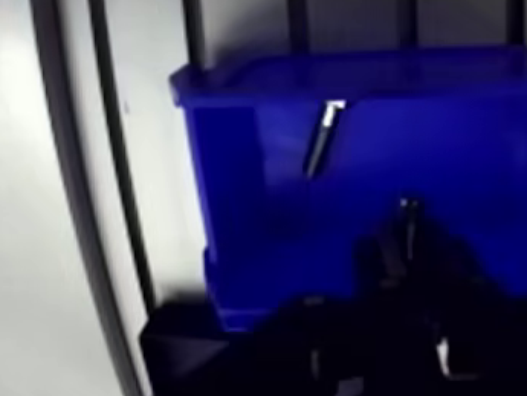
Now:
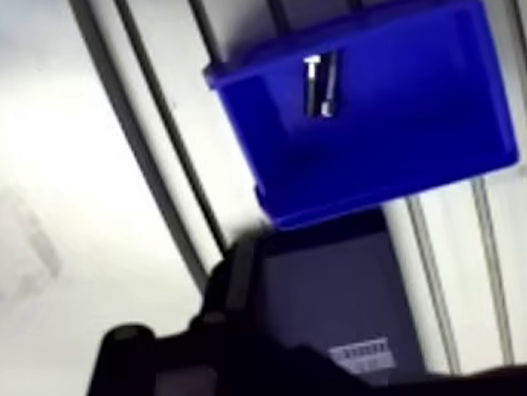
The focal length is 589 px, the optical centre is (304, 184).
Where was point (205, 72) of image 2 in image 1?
[174, 80]
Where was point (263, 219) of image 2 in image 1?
[205, 290]
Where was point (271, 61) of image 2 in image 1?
[273, 92]
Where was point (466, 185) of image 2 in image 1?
hidden
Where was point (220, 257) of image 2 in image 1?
[146, 318]
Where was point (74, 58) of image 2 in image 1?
[9, 12]
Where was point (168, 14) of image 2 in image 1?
out of view
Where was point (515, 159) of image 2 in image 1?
out of view
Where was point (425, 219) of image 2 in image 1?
hidden
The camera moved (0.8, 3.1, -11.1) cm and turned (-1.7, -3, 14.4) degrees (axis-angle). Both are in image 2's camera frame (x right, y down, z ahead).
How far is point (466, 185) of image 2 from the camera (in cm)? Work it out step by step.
Match in image 1: hidden, so can't triangulate
Depth by eye ~ 42.0 cm
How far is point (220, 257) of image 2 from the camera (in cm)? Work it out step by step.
Match in image 1: (146, 318)
Lens distortion: too large to triangulate
Depth by eye ~ 46.2 cm
